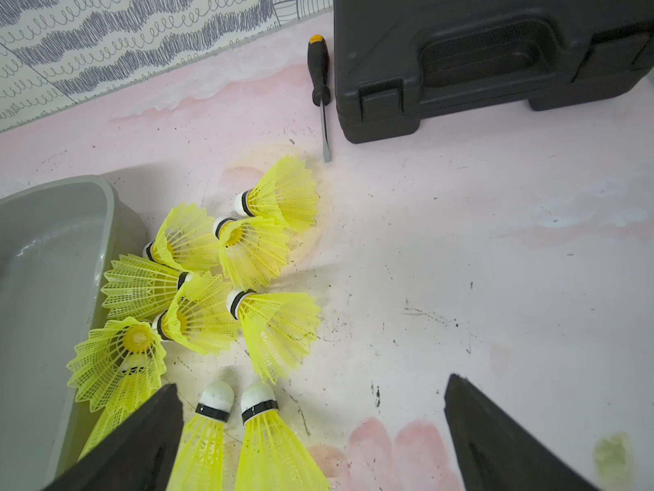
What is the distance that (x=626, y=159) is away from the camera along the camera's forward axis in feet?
0.719

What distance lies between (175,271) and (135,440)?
0.602 ft

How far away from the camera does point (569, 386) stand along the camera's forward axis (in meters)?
0.183

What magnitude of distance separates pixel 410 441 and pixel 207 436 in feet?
0.463

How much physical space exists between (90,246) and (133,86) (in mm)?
263

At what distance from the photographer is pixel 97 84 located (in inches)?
17.92

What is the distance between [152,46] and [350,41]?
1.188 ft

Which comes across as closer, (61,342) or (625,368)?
(625,368)

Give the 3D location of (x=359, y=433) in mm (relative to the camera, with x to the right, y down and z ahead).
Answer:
(23, 124, 199)

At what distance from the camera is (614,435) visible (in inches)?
6.73

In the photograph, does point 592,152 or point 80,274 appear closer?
point 592,152

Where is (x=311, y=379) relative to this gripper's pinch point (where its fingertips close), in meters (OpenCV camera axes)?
(-0.007, 0.049, 0.121)

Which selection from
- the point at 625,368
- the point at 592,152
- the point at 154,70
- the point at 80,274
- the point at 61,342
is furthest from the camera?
the point at 154,70

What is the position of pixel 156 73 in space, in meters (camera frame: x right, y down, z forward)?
(-0.290, -0.273, 0.445)

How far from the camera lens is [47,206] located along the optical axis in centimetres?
30.2

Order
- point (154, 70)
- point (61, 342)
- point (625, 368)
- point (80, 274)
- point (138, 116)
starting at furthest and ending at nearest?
point (154, 70), point (138, 116), point (80, 274), point (61, 342), point (625, 368)

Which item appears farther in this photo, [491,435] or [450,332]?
[450,332]

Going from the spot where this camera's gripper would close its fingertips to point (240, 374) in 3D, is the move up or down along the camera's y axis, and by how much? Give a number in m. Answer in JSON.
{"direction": "down", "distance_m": 0.053}

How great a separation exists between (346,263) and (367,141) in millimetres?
116

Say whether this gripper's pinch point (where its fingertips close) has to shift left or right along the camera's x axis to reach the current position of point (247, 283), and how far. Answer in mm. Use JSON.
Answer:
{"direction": "left", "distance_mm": 65}

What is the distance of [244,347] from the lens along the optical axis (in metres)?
0.237

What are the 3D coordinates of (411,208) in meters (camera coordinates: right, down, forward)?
(0.073, -0.031, 0.245)

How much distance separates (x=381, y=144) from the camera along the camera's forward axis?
0.274m

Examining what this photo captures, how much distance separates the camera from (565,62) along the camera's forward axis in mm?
203

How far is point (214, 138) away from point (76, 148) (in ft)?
0.852

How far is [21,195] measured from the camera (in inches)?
11.40

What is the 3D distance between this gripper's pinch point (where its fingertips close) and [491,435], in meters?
0.052
